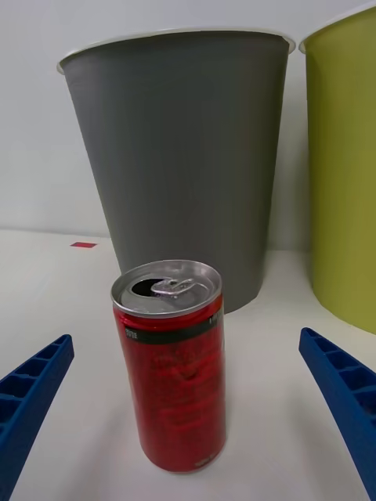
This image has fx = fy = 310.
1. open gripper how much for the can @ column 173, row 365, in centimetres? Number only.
4.7
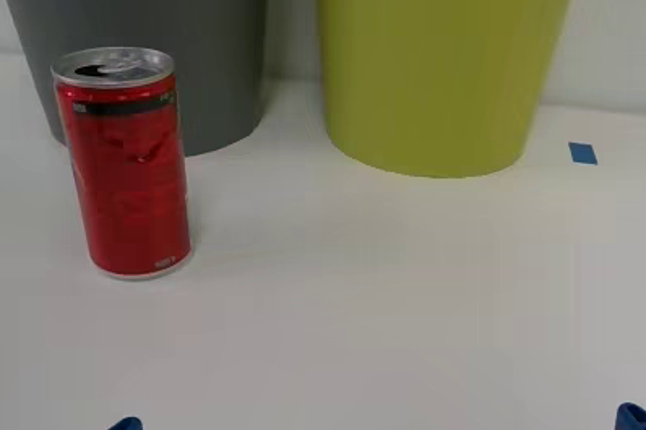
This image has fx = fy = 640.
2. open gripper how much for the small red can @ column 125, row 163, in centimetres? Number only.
5.0
